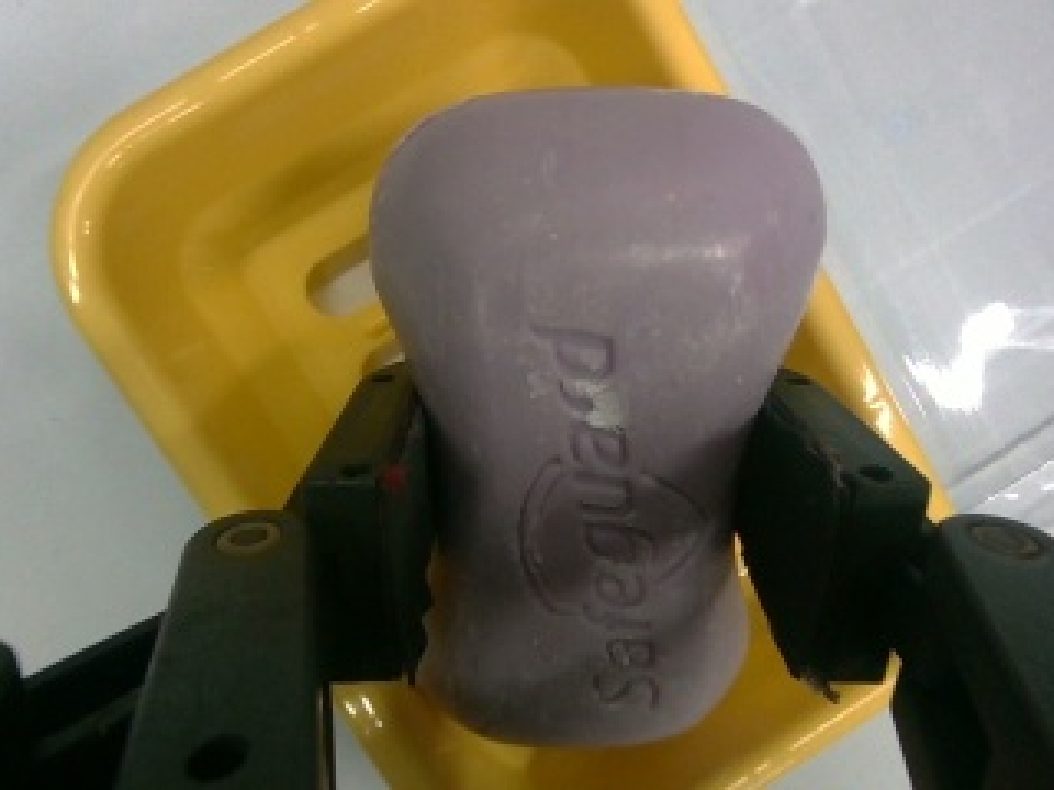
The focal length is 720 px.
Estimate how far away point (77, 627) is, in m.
0.132
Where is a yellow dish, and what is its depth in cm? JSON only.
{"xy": [209, 235], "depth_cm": 11.1}
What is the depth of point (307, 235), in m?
0.118
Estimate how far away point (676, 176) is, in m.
0.071
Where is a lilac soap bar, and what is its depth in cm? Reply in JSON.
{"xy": [597, 218], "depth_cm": 6.8}
